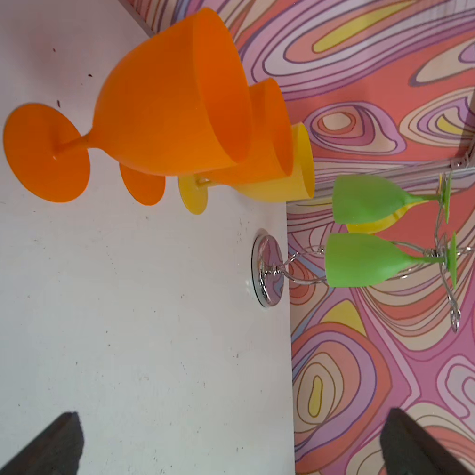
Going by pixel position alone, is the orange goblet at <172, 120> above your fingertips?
Yes.
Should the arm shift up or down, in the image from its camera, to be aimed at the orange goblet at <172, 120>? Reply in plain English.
To line up on the orange goblet at <172, 120>, the camera view shows the gripper should go up.
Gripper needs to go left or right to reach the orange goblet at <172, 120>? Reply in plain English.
Relative to the gripper, the orange goblet at <172, 120> is on the left.
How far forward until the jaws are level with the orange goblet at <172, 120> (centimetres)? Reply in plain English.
The along-axis distance from the fingertips to the orange goblet at <172, 120> works out to 12.3cm.
